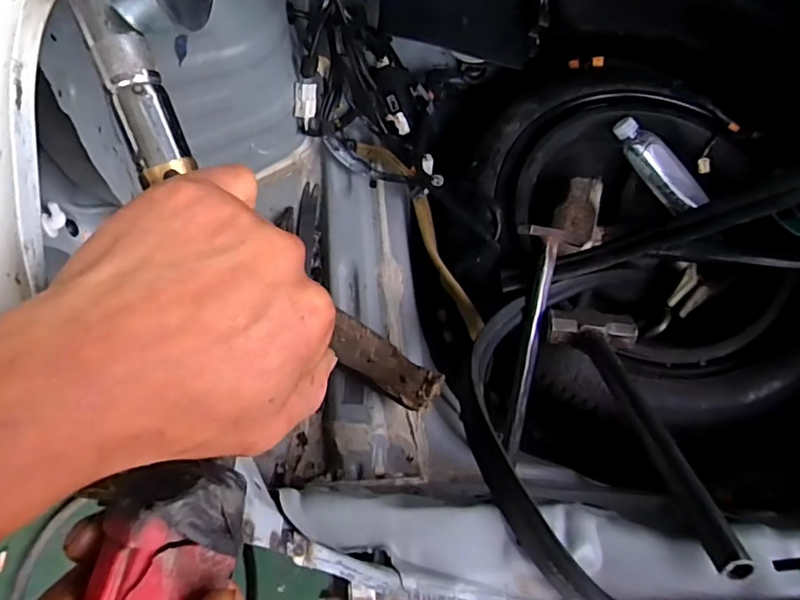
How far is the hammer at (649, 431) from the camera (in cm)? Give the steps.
Edge pixels: (561, 310), (753, 573)
Physical size across the view ≈ 32.5 cm
Apparent size = √((753 − 561)² + (573 − 310)²) = 326 px
Focal length ≈ 530 px
Distance = focal length × physical size ÷ apparent size = 530 × 32.5 ÷ 326 = 52.8 cm
